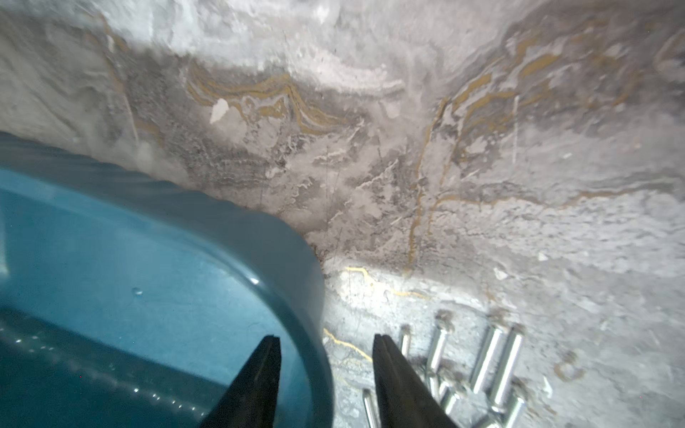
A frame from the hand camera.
- the screw seen at x=496, y=332 L/R of the fingertips: Right
- jaw tips to the screw seen at x=496, y=332 forward along the gripper's axis: 19mm
